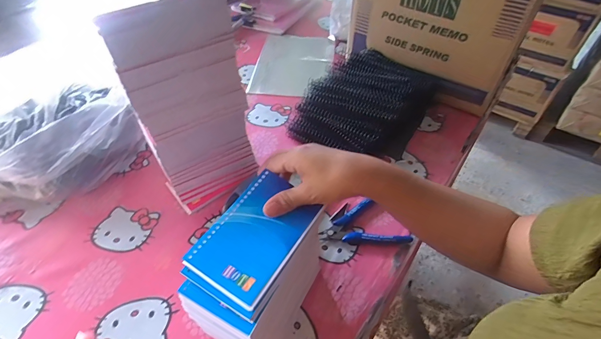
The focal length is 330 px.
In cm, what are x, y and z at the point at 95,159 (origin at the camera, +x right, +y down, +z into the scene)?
(-30.2, -1.5, 48.9)

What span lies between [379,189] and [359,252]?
148 mm

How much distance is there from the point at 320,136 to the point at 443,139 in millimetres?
227

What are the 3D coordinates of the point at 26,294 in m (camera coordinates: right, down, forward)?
(-0.337, 0.154, 0.409)

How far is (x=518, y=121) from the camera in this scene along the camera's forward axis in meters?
1.808

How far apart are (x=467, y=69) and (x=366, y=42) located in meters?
0.203

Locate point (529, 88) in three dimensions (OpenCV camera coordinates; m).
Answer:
(1.171, -0.415, 1.696)

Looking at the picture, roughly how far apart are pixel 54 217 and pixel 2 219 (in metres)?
0.073

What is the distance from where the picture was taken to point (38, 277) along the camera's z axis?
0.425m

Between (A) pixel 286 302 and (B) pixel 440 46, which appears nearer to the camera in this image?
(A) pixel 286 302

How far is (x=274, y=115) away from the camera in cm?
64.7

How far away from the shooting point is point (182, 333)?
0.382 m

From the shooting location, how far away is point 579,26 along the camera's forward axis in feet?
4.805

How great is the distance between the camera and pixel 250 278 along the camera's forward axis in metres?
0.301

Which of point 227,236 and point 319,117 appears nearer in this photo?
point 227,236

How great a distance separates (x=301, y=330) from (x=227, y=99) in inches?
11.82

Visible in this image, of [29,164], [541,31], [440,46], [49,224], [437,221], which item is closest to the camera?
[437,221]

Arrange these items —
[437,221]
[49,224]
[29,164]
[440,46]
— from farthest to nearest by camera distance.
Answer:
[440,46] > [49,224] > [29,164] > [437,221]

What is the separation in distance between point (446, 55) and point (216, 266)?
540mm

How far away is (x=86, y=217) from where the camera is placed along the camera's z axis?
19.28 inches

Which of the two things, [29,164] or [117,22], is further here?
[29,164]

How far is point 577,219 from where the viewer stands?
252 millimetres

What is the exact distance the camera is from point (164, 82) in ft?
1.254
